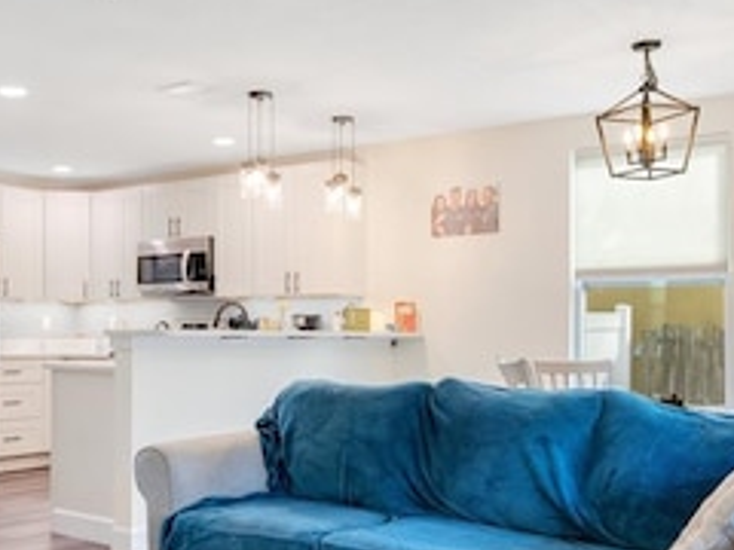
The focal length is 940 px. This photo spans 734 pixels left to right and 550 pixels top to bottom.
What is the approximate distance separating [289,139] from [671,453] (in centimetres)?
424

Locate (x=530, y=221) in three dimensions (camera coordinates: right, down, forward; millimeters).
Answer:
(1027, -331, 6282)

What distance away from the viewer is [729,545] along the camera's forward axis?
2.42m

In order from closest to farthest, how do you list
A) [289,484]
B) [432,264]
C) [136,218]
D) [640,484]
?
[640,484]
[289,484]
[432,264]
[136,218]

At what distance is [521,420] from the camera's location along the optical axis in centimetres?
336

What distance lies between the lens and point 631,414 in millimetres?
3186

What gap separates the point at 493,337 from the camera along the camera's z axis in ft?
21.0

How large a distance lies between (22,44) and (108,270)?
411 cm

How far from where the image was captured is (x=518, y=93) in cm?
551

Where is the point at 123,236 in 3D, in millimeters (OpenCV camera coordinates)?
(-2187, -333, 8184)

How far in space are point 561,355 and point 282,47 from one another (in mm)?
2797

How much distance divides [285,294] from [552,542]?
14.7 feet

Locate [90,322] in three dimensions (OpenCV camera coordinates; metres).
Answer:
(-2.65, 0.46, 8.66)

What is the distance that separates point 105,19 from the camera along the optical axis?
4.05m

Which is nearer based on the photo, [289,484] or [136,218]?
[289,484]

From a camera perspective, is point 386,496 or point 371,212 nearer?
point 386,496

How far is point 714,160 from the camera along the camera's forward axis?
19.0ft

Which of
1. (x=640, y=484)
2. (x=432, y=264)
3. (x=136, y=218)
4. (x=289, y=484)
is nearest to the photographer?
(x=640, y=484)

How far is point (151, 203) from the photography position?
8.02 metres

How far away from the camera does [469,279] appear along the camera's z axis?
21.4 ft

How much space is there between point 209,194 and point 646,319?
3573 millimetres

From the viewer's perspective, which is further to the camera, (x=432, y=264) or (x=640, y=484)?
(x=432, y=264)

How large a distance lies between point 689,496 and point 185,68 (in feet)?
10.6
